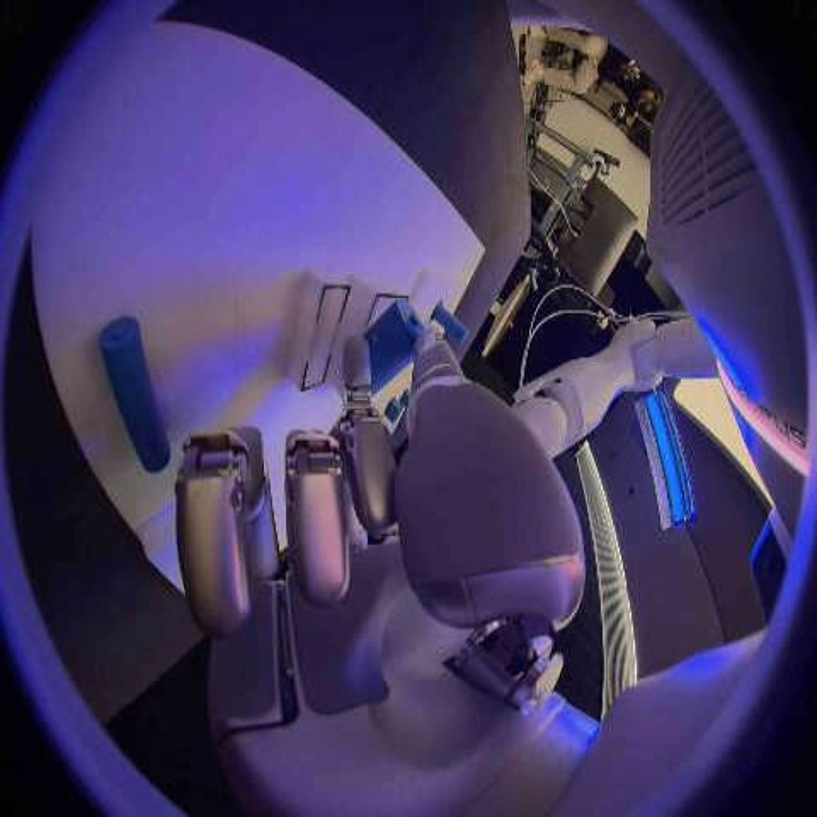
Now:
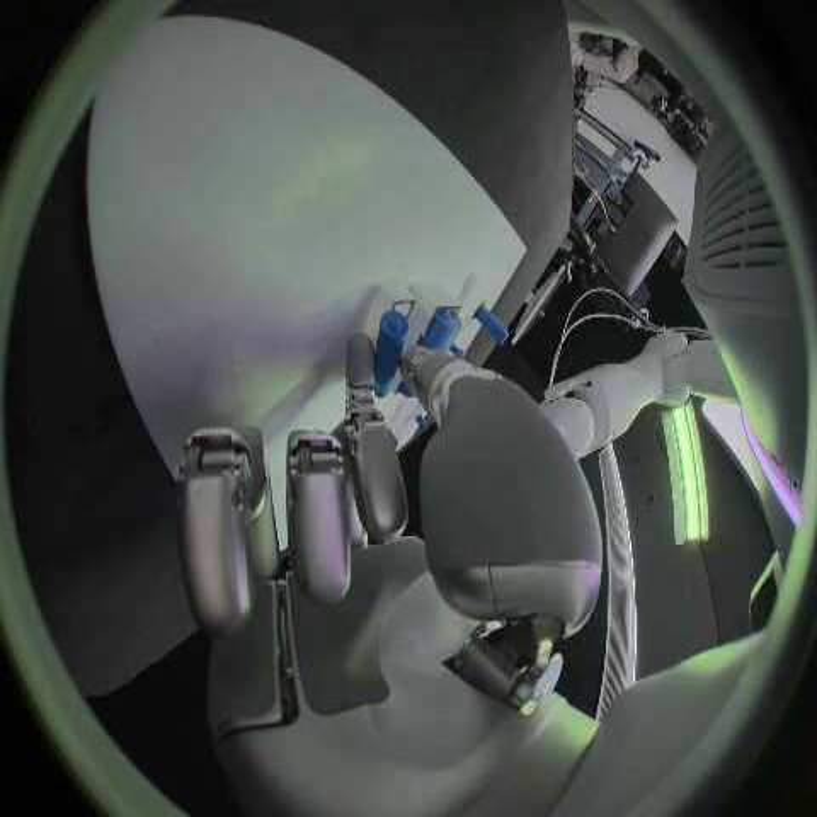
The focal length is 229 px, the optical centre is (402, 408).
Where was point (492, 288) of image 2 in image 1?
[450, 288]
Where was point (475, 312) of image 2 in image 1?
[433, 311]
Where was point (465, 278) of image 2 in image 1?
[417, 273]
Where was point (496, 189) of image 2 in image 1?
[442, 179]
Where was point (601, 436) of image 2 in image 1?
[575, 432]
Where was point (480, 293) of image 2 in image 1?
[436, 289]
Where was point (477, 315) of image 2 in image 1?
[435, 315]
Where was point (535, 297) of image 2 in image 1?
[502, 307]
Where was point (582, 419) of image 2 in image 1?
[554, 417]
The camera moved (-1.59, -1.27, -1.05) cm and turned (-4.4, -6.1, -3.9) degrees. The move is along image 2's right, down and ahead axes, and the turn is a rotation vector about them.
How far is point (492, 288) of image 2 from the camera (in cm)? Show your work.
Match in image 1: (450, 288)
Lens distortion: too large to triangulate
Depth ≈ 25.1 cm
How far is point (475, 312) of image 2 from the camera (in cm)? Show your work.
Match in image 1: (433, 311)
Lens distortion: too large to triangulate
Depth ≈ 24.3 cm
